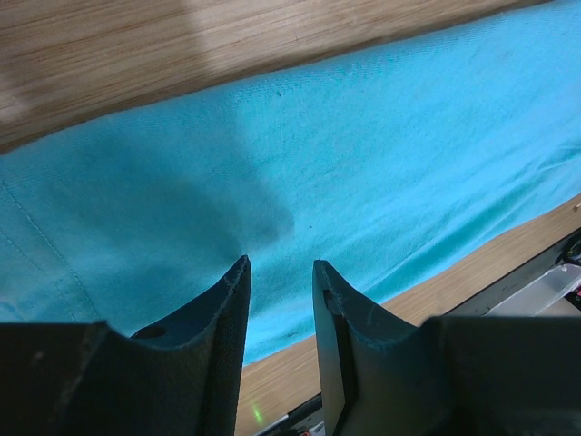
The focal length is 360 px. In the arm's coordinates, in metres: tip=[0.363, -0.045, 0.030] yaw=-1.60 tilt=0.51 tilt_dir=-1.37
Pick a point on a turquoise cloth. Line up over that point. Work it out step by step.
Turquoise cloth: pixel (379, 161)
Spot straight below the gripper: (269, 244)
Error right in the image ~ 0.054 m
Error up in the image ~ 0.028 m
Image right, in the arm's axes = (cos(yaw), sin(yaw)) = (cos(-1.60), sin(-1.60)) = (-0.029, -1.000)
Image up, in the arm's axes = (-sin(yaw), cos(yaw)) = (1.000, -0.029)
Move = error right * image right + error up * image up = 0.054 * (-0.029, -1.000) + 0.028 * (1.000, -0.029) = (0.026, -0.055) m
New position = tip + move = (0.363, -0.045) + (0.026, -0.055) = (0.389, -0.100) m
Length of the move = sqrt(0.026**2 + (-0.055)**2) = 0.061 m
Lined up before the move (within 0.02 m)? 0.061 >= 0.02, so no
